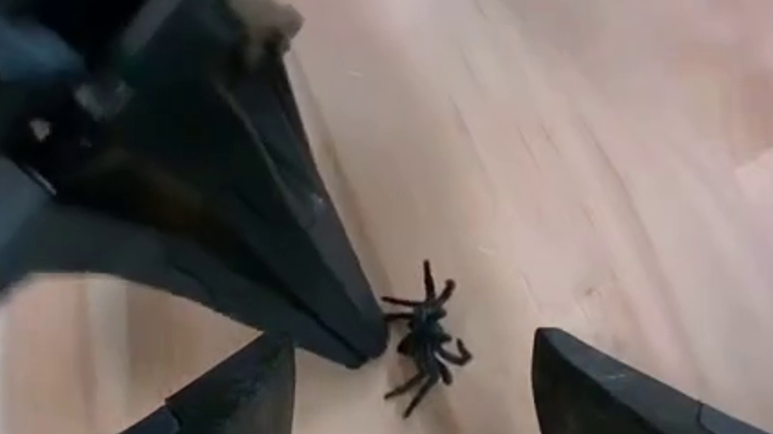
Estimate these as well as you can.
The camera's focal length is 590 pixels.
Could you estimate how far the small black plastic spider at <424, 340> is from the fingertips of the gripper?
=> 26 millimeters
